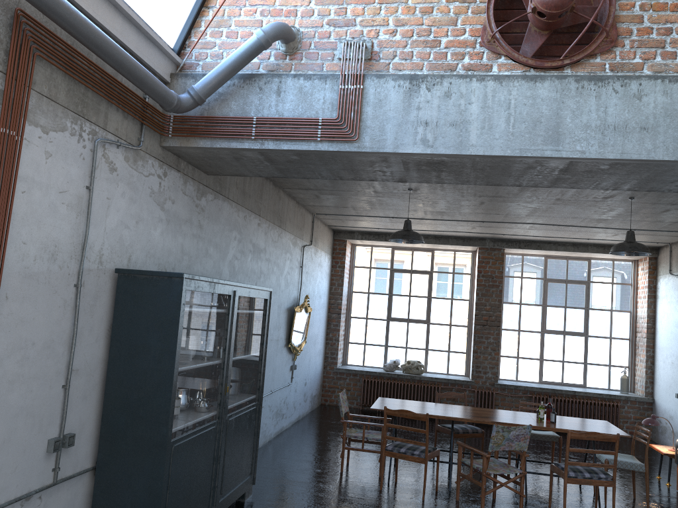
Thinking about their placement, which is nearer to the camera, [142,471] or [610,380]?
[142,471]

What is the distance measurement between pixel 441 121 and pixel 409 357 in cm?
950

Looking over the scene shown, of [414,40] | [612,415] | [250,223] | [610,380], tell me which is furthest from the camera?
[610,380]

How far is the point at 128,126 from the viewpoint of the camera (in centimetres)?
467

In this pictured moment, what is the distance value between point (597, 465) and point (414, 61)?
15.7 feet

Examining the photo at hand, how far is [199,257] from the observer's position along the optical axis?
6.16m

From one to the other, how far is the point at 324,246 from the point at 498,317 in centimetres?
404

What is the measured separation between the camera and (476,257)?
44.1 feet

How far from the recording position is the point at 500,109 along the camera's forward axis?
15.4ft

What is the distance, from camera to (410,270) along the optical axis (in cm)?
1375

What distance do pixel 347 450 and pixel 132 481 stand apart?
433 cm

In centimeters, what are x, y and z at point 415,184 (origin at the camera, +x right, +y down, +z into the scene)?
(105, -95, 806)

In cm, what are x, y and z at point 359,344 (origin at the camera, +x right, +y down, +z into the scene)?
(47, 212, 1377)

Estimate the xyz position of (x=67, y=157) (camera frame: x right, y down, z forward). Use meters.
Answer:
(-1.82, -0.65, 3.95)

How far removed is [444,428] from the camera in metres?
8.62

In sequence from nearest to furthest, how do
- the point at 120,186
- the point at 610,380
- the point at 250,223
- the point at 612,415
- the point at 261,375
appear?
1. the point at 120,186
2. the point at 261,375
3. the point at 250,223
4. the point at 612,415
5. the point at 610,380

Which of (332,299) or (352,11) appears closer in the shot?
(352,11)

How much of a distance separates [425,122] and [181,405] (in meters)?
2.99

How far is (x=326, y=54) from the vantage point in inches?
201

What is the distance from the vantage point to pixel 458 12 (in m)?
4.94

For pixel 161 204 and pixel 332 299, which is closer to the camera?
pixel 161 204

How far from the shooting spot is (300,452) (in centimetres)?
858

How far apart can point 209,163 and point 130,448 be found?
2.69 metres
